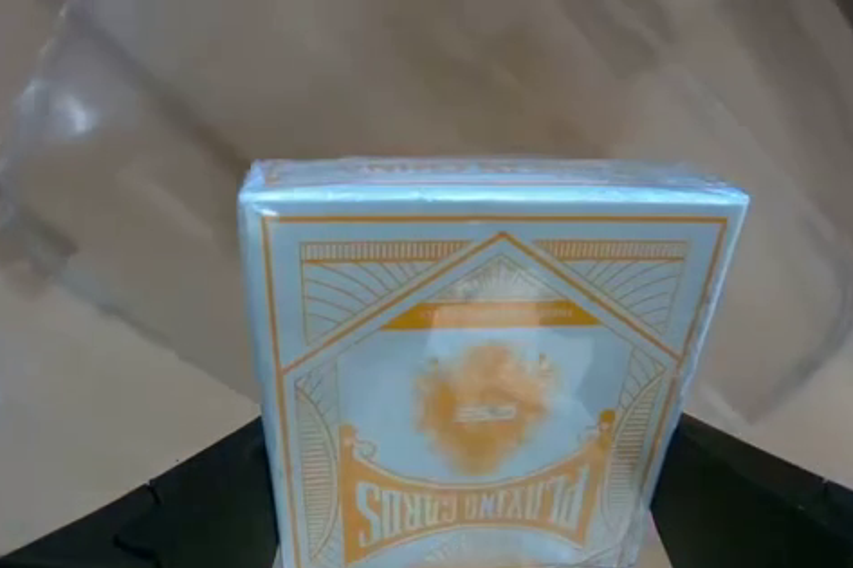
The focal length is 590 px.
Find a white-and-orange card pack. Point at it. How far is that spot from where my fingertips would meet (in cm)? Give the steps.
Where the fingertips would meet: at (468, 432), depth: about 11.0 cm
White-and-orange card pack: at (484, 291), depth: about 7.7 cm
Ahead = object depth - fingertip depth = 7.7 - 11.0 = -3.3 cm
Right of the fingertips: about -0.1 cm
Down from the fingertips: about -2.4 cm
Straight-line distance = sqrt(ahead^2 + right^2 + down^2) = sqrt((-3.3)^2 + (-0.1)^2 + (-2.4)^2) = 4.1 cm
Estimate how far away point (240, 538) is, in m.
0.080
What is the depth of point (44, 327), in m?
0.169
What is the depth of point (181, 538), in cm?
6.4
